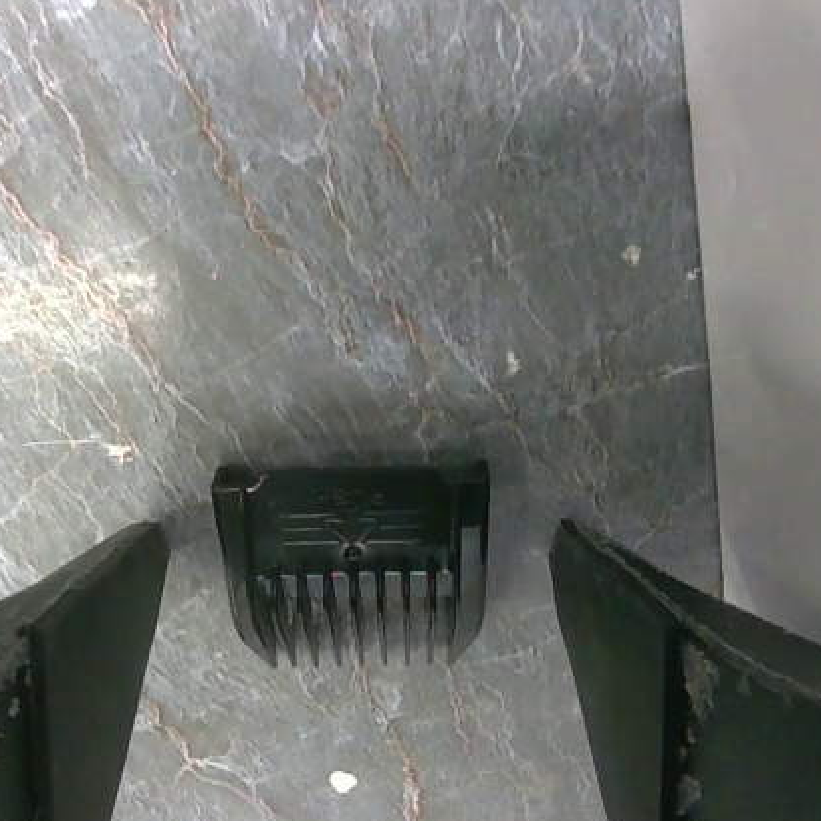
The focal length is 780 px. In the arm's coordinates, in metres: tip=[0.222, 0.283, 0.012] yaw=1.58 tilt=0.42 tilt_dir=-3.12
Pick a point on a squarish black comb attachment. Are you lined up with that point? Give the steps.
Squarish black comb attachment: pixel (351, 562)
Spot straight below the gripper: (357, 548)
Error right in the image ~ -0.001 m
Error up in the image ~ -0.001 m
Image right, in the arm's axes = (cos(yaw), sin(yaw)) = (cos(1.58), sin(1.58)) = (-0.009, 1.000)
Image up, in the arm's axes = (-sin(yaw), cos(yaw)) = (-1.000, -0.009)
Move = error right * image right + error up * image up = -0.001 * (-0.009, 1.000) + (-0.001) * (-1.000, -0.009) = (0.001, -0.001) m
Target = tip + move = (0.222, 0.283) + (0.001, -0.001) = (0.223, 0.282) m
Length of the move = sqrt(0.001**2 + (-0.001)**2) = 0.001 m
Lined up (within 0.02 m)? 0.001 < 0.02, so yes
